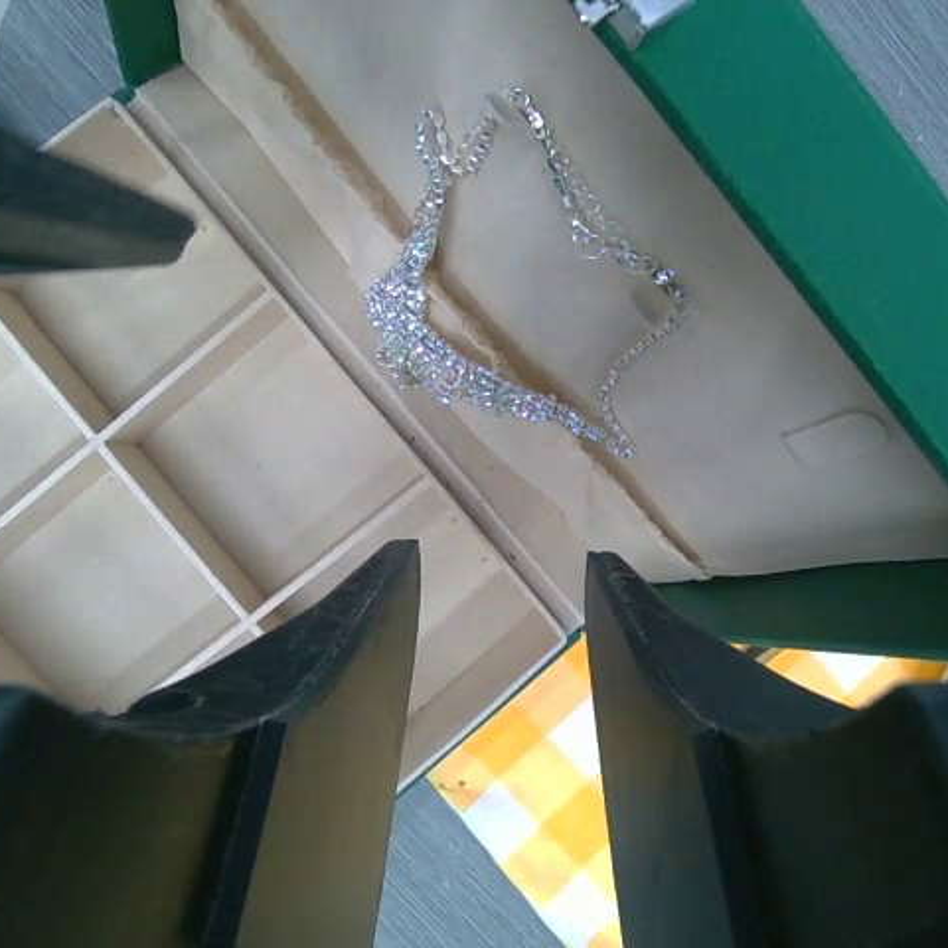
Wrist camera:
The orange checkered cloth near 520,781 closer than 110 millimeters to the fingertips? Yes or no? -> No
